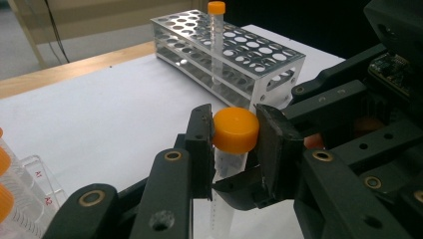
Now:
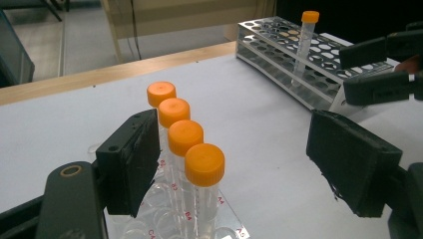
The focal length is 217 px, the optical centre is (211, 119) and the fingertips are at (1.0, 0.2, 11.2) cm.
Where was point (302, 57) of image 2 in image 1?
[217, 52]
